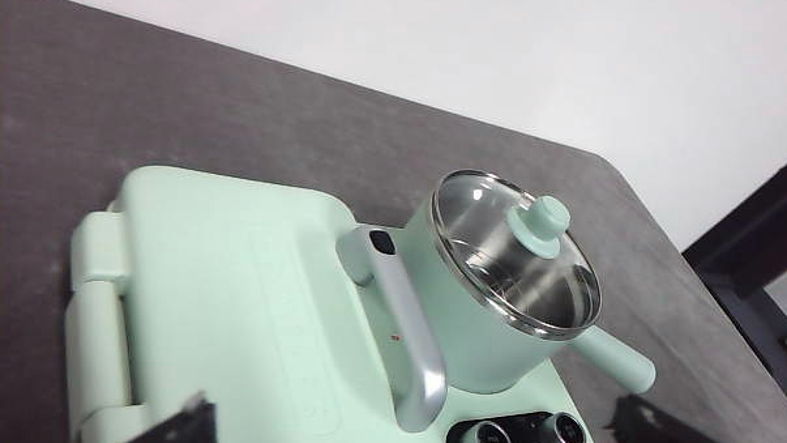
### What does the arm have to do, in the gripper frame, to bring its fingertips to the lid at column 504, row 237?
6.3 cm to the right, 5.6 cm down and 31.3 cm forward.

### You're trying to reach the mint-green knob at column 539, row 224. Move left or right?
Right.

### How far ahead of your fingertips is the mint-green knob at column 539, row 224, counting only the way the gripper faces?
30.3 cm.

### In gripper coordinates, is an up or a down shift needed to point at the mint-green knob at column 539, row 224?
Down.

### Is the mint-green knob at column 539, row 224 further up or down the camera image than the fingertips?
Up.

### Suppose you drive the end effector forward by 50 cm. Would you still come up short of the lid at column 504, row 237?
No.

